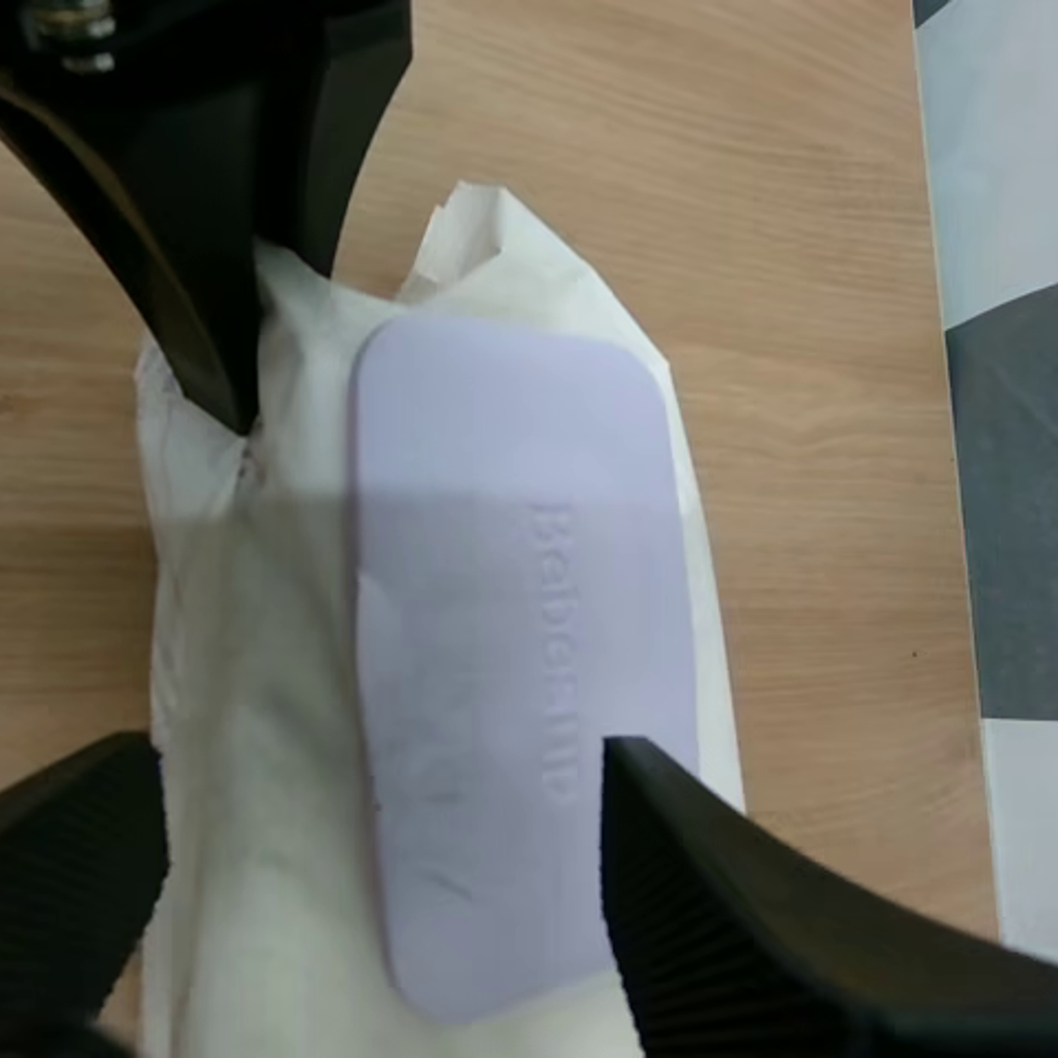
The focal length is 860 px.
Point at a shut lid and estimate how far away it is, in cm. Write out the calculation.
Pixel: (516, 664)
Opposite edges: (508, 324), (543, 993)
Size in the image = √((543 − 508)² + (993 − 324)²) = 670 px
Real size ≈ 11.5 cm
Depth = focal length × real size / size in the image = 860 × 11.5 / 670 = 14.8 cm
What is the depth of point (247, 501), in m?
0.138
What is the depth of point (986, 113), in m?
0.334
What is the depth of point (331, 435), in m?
0.135
